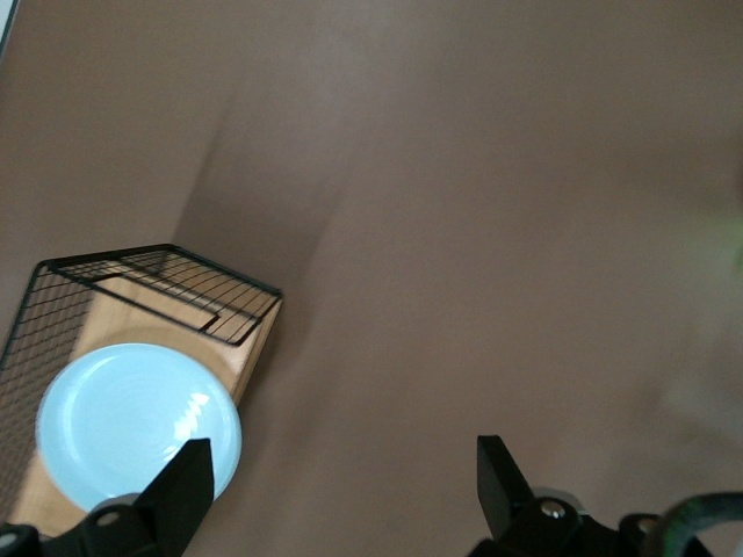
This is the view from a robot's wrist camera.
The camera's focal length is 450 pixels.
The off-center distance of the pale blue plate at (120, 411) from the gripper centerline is 9.0 in left.
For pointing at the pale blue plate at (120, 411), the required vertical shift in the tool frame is down.
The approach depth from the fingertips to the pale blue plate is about 9.9 in.
